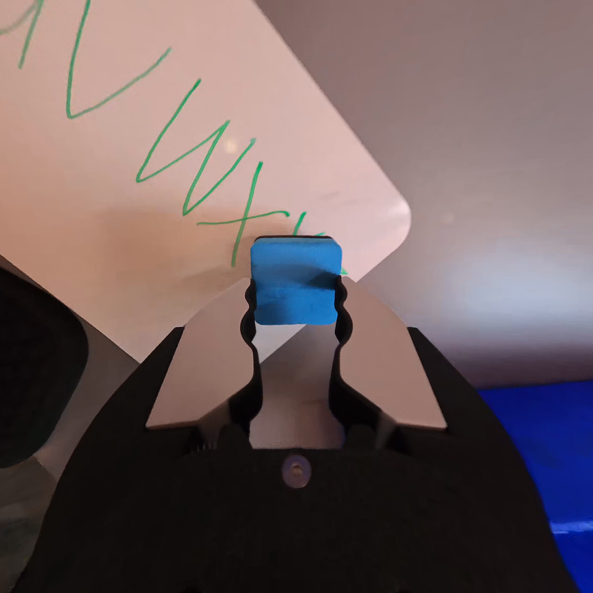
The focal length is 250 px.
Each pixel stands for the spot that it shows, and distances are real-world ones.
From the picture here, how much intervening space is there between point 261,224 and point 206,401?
129mm

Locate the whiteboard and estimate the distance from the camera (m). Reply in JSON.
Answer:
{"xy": [288, 96], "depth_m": 0.148}

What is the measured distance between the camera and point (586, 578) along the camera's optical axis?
22.6 centimetres

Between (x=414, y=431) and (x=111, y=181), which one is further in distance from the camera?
(x=111, y=181)

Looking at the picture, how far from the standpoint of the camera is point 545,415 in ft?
0.562

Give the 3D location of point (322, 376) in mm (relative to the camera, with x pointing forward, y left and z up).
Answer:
(206, -22, -67)

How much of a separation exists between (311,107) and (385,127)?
1.84 inches

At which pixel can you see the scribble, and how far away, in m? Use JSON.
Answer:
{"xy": [211, 157], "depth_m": 0.158}

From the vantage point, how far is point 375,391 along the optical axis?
6.9cm

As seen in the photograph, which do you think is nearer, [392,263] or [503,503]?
[503,503]

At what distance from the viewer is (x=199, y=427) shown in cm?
6.2

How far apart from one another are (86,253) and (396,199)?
21.7 cm

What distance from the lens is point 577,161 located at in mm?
157

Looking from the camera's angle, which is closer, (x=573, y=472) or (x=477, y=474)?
(x=477, y=474)

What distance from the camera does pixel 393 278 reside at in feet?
0.593

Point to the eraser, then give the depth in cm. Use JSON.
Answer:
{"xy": [295, 282], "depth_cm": 14.0}

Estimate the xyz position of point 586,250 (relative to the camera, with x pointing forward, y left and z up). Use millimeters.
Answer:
(174, -202, 32)

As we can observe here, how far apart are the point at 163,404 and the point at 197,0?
0.202 meters

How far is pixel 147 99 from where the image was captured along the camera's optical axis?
0.148 metres

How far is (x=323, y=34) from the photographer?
139 millimetres
